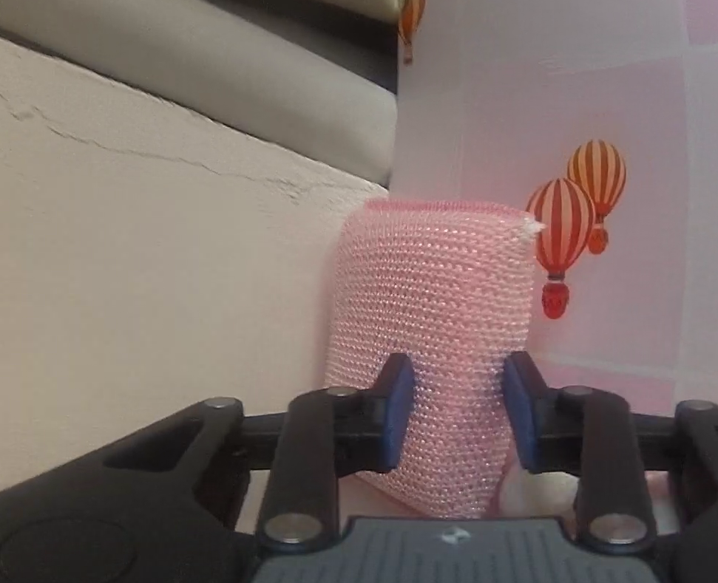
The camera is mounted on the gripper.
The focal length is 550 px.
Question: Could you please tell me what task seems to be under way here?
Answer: The gripper appears to be picking up or putting down a soft item.

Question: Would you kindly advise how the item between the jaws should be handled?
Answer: Squeeze gently but securely

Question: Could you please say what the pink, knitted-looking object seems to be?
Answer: It looks like a scrubbing sponge with a mesh cover.

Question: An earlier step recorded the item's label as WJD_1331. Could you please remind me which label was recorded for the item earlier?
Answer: The label recorded earlier was WJD_1331.

Question: Pixel [636, 86] — depth? (Unit: metres) Leave out the unit.
Answer: 0.160

Question: how far is it the cream wall at [78, 244] to pixel [327, 210]
(Unit: metres) Leave out the unit.
Answer: 0.128

